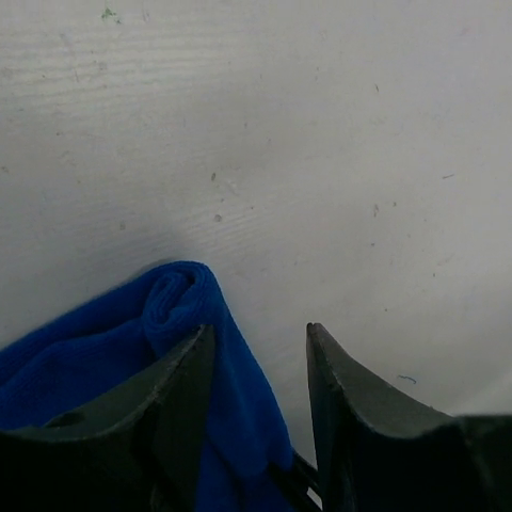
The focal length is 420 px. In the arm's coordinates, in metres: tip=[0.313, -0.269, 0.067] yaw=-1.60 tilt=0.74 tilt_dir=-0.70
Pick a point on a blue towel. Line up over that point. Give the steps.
Blue towel: pixel (62, 365)
Going straight down, the gripper lands at: (228, 300)
Error right in the image: about -0.063 m
Error up in the image: about -0.020 m
Image right, in the arm's axes = (cos(yaw), sin(yaw)) = (cos(-1.60), sin(-1.60)) = (-0.029, -1.000)
Image up, in the arm's axes = (-sin(yaw), cos(yaw)) = (1.000, -0.029)
Move = error right * image right + error up * image up = -0.063 * (-0.029, -1.000) + (-0.020) * (1.000, -0.029) = (-0.018, 0.064) m
New position = tip + move = (0.313, -0.269) + (-0.018, 0.064) = (0.295, -0.205) m
Distance to move = sqrt((-0.018)^2 + 0.064^2) = 0.066 m
Lined up to begin with (within 0.02 m)? 0.066 >= 0.02, so no
